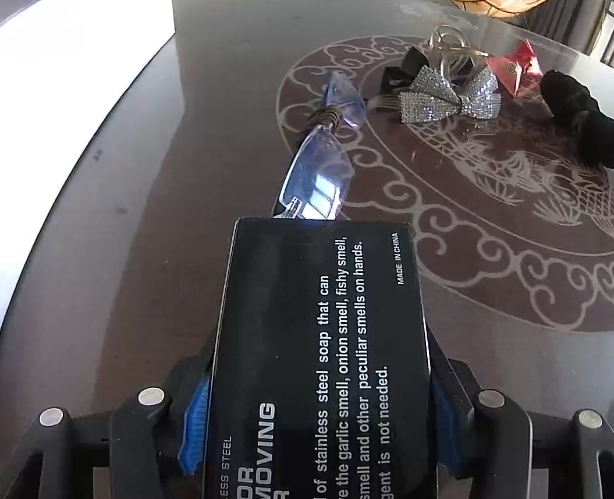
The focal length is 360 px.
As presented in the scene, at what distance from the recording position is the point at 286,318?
0.292ft

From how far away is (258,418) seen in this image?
76 mm

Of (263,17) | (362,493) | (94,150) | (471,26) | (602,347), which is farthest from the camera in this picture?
(471,26)

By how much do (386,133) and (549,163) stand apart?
4.81 inches

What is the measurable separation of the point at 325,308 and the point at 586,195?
0.709 ft

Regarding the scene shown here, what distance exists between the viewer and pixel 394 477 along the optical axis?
0.068 metres

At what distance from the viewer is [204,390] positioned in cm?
8.3

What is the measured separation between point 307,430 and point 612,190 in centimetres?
27.6

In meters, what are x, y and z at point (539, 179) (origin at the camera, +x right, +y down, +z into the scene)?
(0.149, -0.044, 0.192)

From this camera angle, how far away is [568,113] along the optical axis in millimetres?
225

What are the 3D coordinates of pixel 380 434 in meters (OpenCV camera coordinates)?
(0.017, 0.043, 0.074)

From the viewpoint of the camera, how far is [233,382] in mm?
81

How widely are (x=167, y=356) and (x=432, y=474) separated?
95mm

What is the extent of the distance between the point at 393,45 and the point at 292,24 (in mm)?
104

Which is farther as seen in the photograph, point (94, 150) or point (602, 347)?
point (94, 150)

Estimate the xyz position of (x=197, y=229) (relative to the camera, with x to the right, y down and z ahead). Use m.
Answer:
(-0.048, -0.009, 0.152)

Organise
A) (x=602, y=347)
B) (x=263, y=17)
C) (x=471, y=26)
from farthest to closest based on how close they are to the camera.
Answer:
(x=471, y=26) > (x=263, y=17) > (x=602, y=347)

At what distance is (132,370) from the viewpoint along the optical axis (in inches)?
4.48

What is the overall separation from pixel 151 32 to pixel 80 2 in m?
0.098

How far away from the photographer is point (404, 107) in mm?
211

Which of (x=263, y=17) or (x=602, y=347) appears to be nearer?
(x=602, y=347)

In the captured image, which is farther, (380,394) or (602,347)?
(602,347)

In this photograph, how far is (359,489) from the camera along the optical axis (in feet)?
0.218
